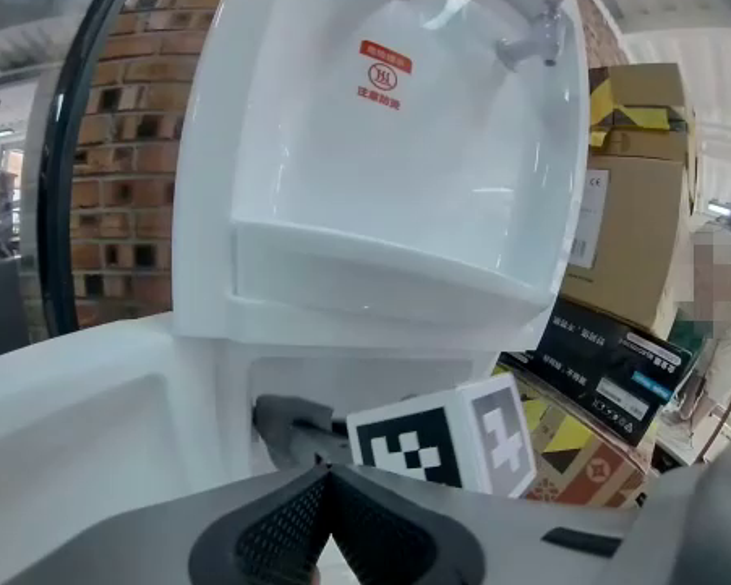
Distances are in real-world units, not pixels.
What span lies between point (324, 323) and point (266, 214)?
0.192 feet

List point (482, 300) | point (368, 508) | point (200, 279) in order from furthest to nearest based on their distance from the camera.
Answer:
point (482, 300)
point (200, 279)
point (368, 508)

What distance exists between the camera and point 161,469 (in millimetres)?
89

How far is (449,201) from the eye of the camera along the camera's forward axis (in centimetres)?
16.0

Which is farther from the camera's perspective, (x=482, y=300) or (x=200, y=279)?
(x=482, y=300)

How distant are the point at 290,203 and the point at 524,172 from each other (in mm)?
190

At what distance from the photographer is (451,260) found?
0.095 meters

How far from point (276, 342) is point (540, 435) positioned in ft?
1.381

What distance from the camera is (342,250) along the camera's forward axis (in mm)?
87

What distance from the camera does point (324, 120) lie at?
0.379 ft

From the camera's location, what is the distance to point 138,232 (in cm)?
29.9

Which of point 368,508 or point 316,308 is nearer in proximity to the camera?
point 368,508

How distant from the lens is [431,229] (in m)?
0.159

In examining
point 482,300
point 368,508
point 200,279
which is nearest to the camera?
point 368,508

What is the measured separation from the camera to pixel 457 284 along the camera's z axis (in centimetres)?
10.0

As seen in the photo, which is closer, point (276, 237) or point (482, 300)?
point (276, 237)

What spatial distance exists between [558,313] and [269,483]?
45.8cm

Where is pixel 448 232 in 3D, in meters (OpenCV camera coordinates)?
(0.056, -0.041, 0.165)

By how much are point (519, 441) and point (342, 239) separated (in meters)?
0.128

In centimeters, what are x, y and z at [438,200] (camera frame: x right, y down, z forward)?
(4.7, -6.0, 15.6)

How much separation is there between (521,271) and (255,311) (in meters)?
0.207

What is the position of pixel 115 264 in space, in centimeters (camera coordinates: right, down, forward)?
(-41.0, -6.5, 29.0)

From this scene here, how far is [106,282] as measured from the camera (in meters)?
0.285
